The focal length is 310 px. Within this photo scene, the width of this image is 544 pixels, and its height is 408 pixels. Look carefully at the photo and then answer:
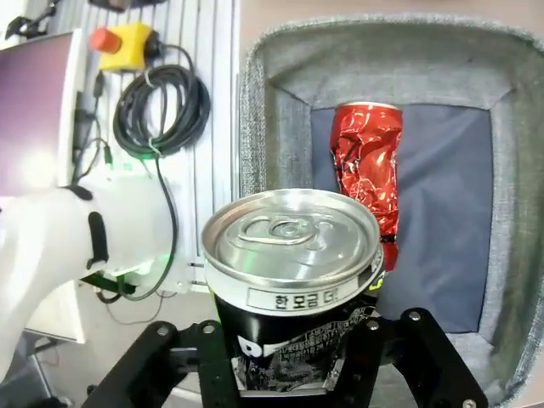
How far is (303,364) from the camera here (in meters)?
0.10

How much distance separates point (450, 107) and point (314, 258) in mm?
210

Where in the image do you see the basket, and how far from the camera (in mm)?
[382,51], 207 mm

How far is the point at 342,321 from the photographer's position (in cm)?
10.2

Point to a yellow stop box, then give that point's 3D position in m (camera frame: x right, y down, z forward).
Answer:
(123,43), at (-0.233, -0.259, 0.395)

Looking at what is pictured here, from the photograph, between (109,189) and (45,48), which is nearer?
(109,189)

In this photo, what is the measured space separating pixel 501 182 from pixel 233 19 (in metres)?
0.41

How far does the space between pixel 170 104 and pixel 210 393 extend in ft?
1.43

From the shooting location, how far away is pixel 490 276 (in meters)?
0.22

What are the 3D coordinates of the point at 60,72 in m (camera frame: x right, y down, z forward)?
(-0.397, -0.257, 0.441)

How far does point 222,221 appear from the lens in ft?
0.37

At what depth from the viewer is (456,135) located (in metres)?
0.22

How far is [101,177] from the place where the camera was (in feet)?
1.23

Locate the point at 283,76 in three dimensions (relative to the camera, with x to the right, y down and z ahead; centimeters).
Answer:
(0.8, -10.5, 22.8)

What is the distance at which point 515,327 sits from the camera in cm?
19.2

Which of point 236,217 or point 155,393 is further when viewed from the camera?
point 236,217

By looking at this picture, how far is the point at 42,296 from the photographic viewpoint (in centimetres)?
24.8

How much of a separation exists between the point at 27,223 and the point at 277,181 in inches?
9.69

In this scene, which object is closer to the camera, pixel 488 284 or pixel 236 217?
pixel 236 217
